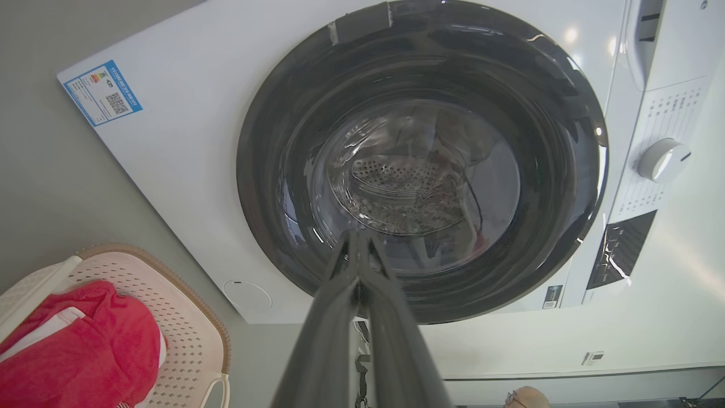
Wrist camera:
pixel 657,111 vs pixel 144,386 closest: pixel 657,111
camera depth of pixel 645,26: 24.9 cm
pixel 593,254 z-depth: 41.7 cm
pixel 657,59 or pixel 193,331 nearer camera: pixel 657,59
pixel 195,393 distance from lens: 40.3 cm
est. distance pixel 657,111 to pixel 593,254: 22.6 cm
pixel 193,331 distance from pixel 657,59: 69.2 cm
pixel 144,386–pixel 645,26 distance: 72.8 cm
